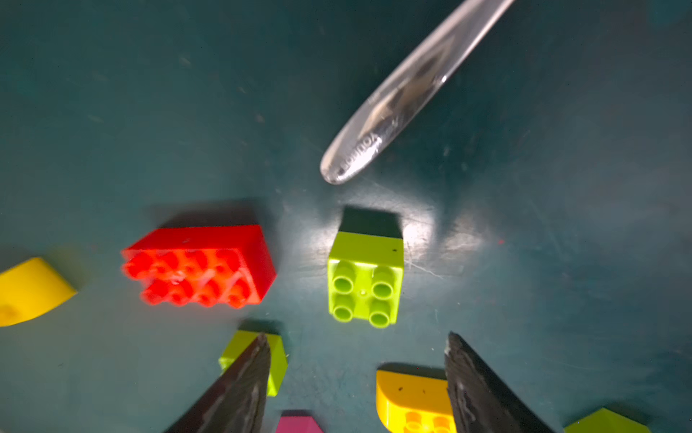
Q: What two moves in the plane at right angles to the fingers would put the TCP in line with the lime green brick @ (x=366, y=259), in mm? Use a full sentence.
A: The gripper is lined up with the lime green brick @ (x=366, y=259) once it moves 6 mm to the right and 27 mm up.
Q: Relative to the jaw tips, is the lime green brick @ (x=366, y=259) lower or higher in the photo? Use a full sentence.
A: In the photo, the lime green brick @ (x=366, y=259) appears higher than the jaw tips.
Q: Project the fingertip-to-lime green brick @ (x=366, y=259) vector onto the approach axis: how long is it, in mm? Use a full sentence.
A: The approach-axis offset between the TCP and the lime green brick @ (x=366, y=259) is 19 mm.
